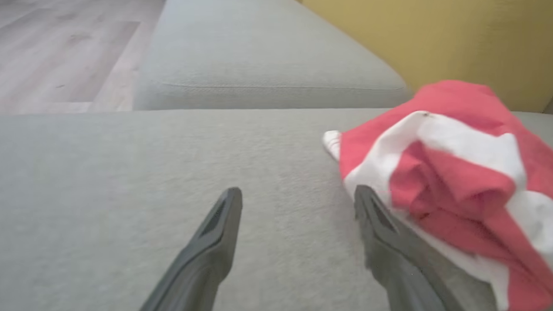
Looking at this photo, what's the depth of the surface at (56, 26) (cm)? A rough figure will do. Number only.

178

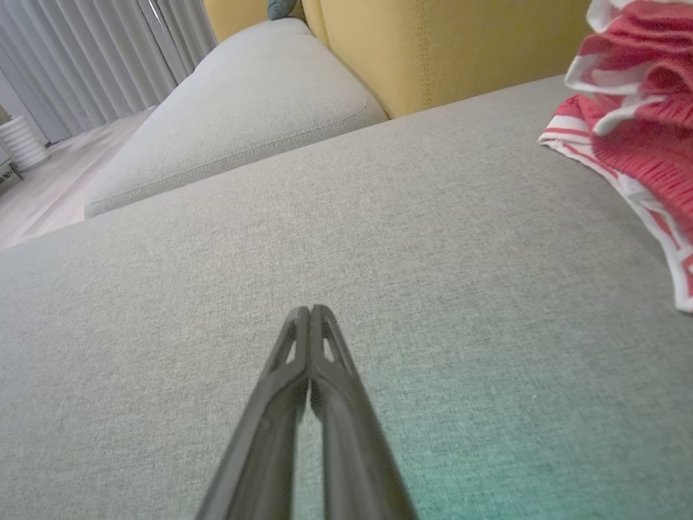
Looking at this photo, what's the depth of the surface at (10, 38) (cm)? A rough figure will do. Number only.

280

